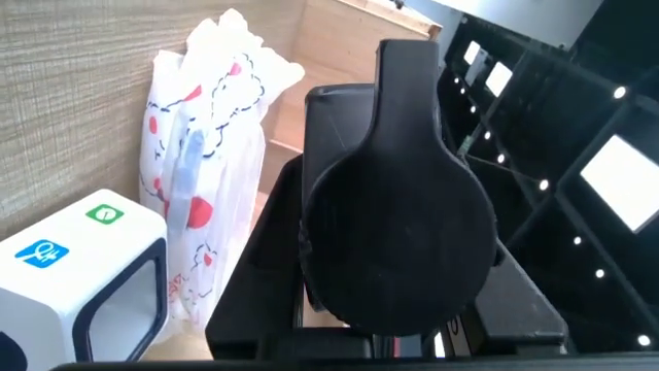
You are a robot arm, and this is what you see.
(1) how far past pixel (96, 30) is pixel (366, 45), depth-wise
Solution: About 47.0 centimetres.
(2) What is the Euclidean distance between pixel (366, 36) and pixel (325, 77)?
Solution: About 11.2 centimetres.
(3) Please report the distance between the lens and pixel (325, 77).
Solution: About 69.6 centimetres.
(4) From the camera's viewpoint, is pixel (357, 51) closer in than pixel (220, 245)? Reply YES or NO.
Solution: NO.
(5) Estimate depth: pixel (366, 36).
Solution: About 65.3 centimetres.
